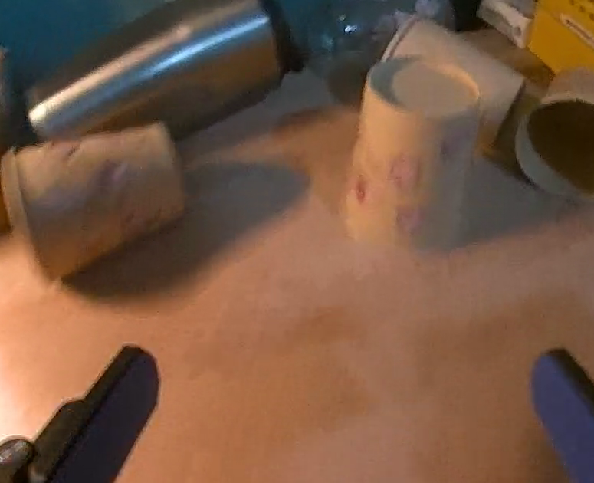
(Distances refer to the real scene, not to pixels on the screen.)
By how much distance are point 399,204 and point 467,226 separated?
57 millimetres

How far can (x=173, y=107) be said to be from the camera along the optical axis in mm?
271

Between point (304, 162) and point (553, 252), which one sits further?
point (304, 162)

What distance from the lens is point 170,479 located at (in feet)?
0.569

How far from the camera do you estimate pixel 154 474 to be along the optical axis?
17.5cm

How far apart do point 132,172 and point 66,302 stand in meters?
0.079

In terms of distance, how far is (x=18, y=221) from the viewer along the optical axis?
0.627 ft

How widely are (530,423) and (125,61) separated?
0.943 ft

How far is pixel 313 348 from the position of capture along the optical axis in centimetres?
21.2

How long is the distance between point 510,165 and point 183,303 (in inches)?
8.62

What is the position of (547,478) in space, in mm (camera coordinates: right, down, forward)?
(105, 104, 163)

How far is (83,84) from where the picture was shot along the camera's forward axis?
245mm

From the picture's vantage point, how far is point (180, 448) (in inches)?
7.18

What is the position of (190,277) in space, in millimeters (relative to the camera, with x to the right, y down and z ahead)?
(-55, 19, 238)

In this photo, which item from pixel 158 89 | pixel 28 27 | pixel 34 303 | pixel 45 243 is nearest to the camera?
pixel 45 243

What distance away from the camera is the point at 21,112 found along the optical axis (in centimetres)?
26.0

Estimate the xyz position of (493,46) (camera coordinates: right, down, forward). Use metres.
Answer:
(0.183, -0.184, 0.388)

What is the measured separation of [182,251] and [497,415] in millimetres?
177

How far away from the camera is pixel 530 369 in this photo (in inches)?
7.77

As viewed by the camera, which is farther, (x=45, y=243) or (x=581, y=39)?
(x=581, y=39)

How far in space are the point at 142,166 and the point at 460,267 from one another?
17.0 centimetres

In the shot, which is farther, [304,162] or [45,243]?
[304,162]

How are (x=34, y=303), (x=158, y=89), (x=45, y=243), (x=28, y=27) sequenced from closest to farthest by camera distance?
(x=45, y=243) < (x=34, y=303) < (x=158, y=89) < (x=28, y=27)
